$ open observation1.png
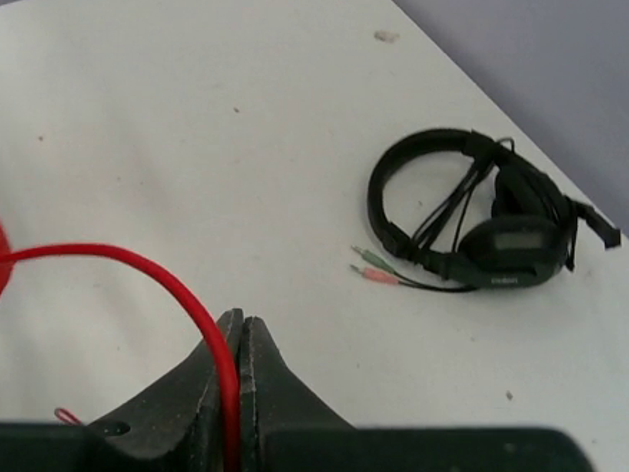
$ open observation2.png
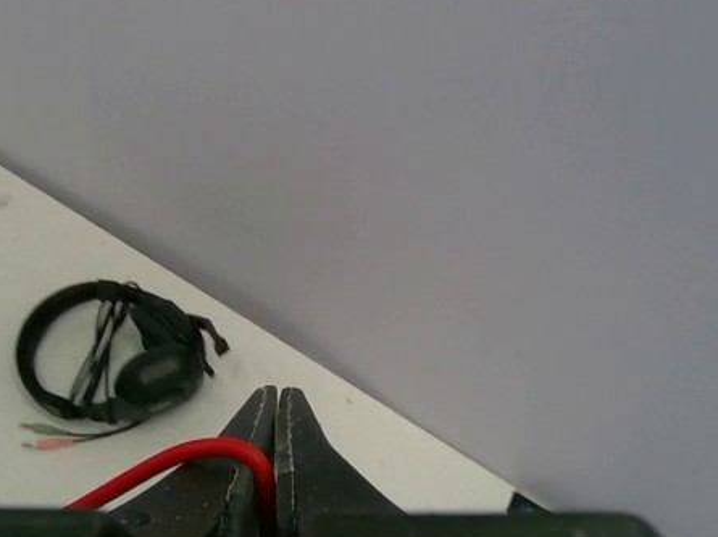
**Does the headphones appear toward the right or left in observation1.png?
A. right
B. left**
A

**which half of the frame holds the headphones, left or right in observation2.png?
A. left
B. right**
A

